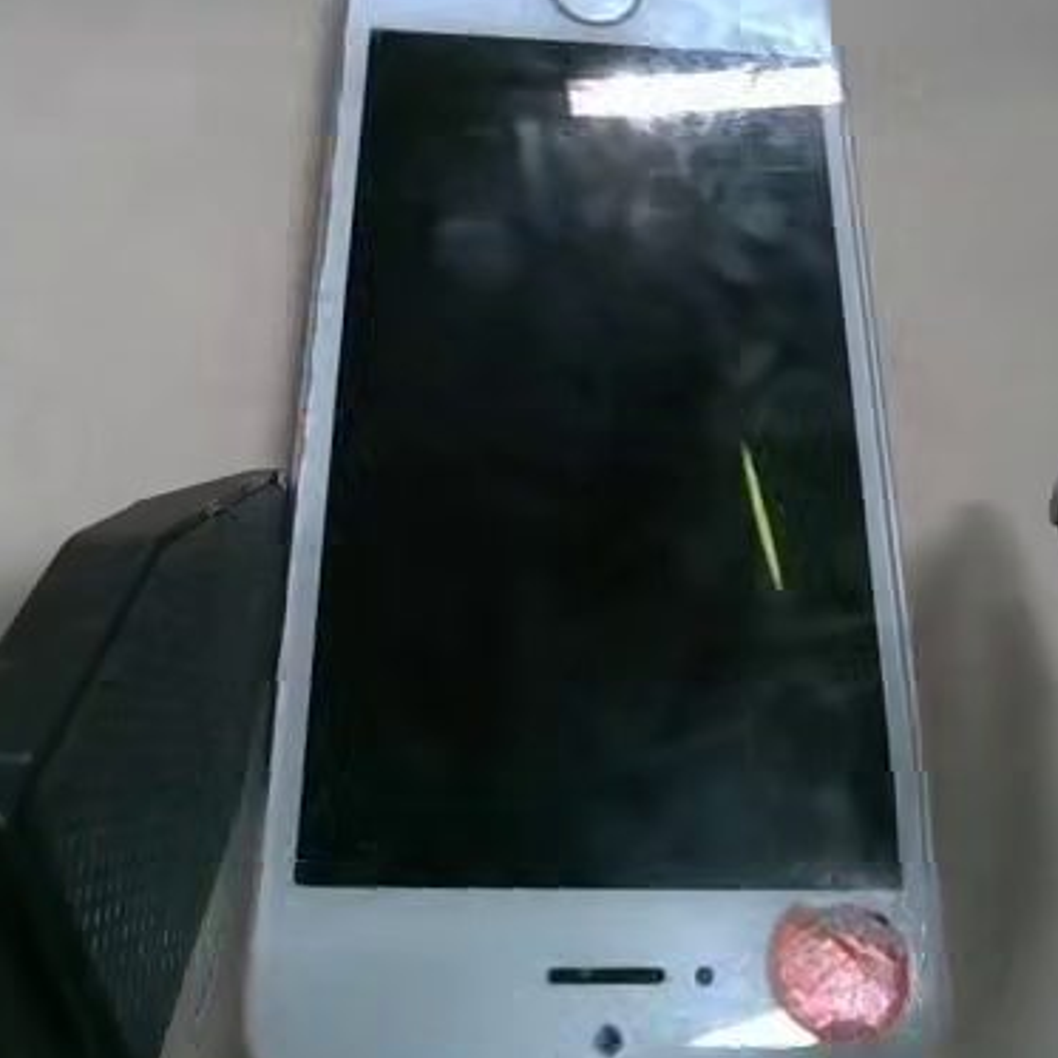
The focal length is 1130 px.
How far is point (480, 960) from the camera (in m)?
0.086
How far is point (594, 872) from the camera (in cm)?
8.9
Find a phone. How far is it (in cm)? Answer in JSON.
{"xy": [594, 554], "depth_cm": 10.0}
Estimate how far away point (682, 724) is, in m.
0.095
